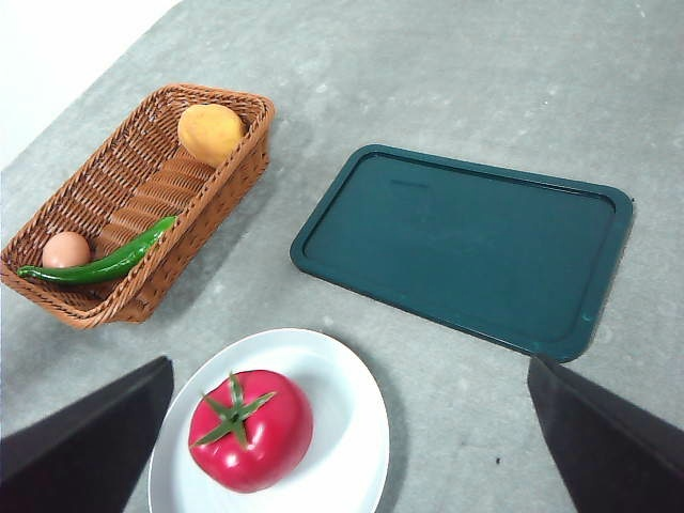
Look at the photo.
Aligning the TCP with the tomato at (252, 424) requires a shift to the left.
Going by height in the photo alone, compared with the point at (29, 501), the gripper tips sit higher.
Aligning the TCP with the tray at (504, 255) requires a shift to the right.
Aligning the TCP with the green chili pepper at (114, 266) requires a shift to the left.
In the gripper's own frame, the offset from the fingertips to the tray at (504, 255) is 12.7 cm right, 7.2 cm down and 26.5 cm forward.
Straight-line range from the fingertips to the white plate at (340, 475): 24.7 cm.
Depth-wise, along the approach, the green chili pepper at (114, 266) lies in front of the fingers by 33.2 cm.
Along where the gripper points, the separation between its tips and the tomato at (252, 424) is 15.1 cm.
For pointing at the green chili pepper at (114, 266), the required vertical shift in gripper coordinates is down.
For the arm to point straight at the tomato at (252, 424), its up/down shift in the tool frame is 14.6 cm down.
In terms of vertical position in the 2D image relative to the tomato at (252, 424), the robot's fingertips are further up.
